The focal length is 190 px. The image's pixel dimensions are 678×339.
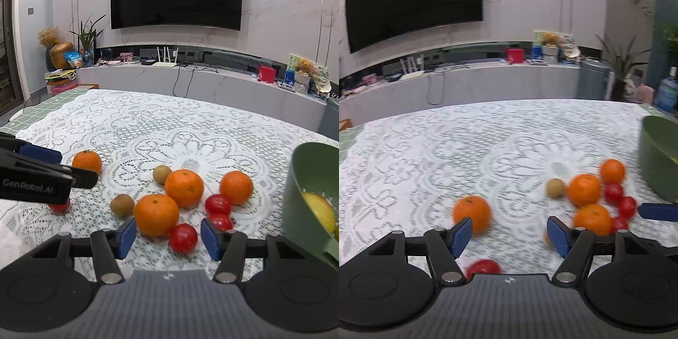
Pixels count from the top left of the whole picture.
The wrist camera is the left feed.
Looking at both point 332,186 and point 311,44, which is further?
point 311,44

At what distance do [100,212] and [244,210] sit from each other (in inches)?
7.12

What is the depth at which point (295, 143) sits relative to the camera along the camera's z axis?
37.2 centimetres

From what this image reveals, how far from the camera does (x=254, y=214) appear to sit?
0.744 feet

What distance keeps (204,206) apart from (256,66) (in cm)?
170.1

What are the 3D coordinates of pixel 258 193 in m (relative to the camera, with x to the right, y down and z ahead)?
(0.125, 0.032, 0.254)

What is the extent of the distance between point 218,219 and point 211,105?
394 millimetres

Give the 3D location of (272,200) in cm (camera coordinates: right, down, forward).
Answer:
(14.3, 4.2, 24.3)

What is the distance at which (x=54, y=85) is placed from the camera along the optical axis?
179.5cm

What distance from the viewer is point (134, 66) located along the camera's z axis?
156.9 centimetres

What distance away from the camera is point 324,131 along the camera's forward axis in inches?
42.80

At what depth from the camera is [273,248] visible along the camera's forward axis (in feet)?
0.235

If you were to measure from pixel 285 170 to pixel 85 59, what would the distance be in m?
2.217

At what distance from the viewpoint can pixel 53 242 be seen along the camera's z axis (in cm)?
7.5

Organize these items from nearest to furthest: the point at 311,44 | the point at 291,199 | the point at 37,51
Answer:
1. the point at 291,199
2. the point at 311,44
3. the point at 37,51

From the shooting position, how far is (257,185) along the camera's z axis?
0.267 m

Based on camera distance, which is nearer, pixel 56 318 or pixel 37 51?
pixel 56 318
